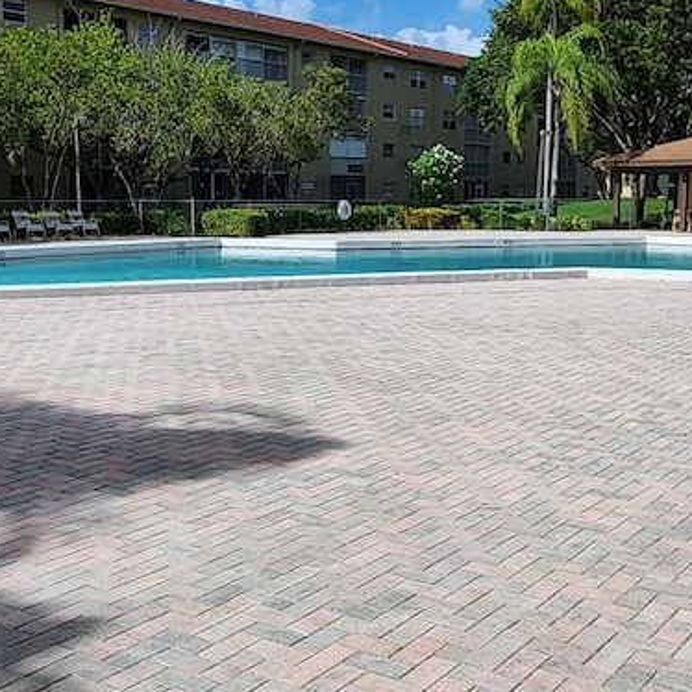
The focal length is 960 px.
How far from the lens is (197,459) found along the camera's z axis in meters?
5.93

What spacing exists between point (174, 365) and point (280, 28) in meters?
40.1

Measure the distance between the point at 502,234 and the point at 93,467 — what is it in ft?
101

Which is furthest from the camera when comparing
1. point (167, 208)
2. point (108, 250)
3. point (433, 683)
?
point (167, 208)

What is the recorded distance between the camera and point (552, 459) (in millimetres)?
5977

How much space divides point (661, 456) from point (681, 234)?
3003cm

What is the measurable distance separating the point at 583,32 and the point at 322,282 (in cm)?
2276

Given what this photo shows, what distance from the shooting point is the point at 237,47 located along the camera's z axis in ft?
148

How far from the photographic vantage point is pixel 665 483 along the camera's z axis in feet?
18.0

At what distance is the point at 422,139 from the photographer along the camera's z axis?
180ft

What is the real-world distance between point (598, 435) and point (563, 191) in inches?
2523

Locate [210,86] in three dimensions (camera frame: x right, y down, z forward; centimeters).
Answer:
(-472, -901, 3369)

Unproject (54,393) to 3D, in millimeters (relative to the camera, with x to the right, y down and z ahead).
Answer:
(-2363, 384, 7817)

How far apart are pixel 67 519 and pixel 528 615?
2376 mm

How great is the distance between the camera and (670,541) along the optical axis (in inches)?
181

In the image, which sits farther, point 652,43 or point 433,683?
point 652,43

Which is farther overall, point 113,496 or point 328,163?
point 328,163

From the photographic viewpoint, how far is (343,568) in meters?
4.22

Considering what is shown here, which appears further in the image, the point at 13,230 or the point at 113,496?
the point at 13,230

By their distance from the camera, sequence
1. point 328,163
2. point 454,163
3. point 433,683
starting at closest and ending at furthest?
point 433,683, point 454,163, point 328,163

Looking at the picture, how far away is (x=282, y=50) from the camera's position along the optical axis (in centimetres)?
4706

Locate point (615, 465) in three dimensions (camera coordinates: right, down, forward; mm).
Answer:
(1639, 728, 5860)

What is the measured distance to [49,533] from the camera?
463cm
